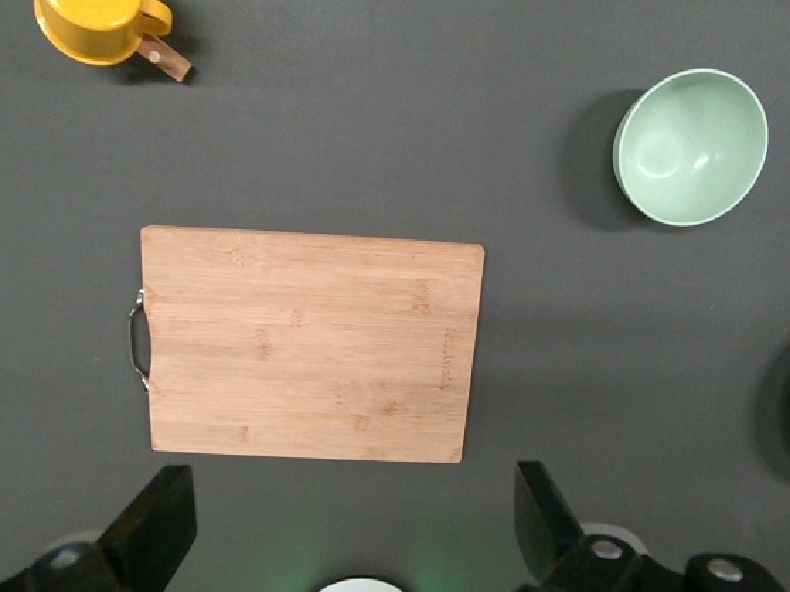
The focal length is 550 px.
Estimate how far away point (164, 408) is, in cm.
56.7
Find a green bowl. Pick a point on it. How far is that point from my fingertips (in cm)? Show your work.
Where the fingertips would meet: at (356, 498), depth ≈ 16.4 cm
Green bowl: at (690, 146), depth ≈ 52.1 cm
Forward = object depth − fingertip depth = 52.1 − 16.4 = 35.7 cm
Right of the fingertips ≈ 29.7 cm
Down from the fingertips ≈ -20.0 cm
Distance = √(forward² + right² + down²) = √(35.7² + 29.7² + (-20.0)²) = 50.6 cm
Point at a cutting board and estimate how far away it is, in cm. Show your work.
Location: (322, 347)
Edge pixels: (150, 337), (471, 354)
Span in the image = √((471 − 150)² + (354 − 337)²) = 321 px
True span ≈ 32.4 cm
Depth = focal length × true span ÷ span in the image = 550 × 32.4 ÷ 321 = 55.5 cm
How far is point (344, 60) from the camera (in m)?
0.501
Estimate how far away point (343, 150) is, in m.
0.521
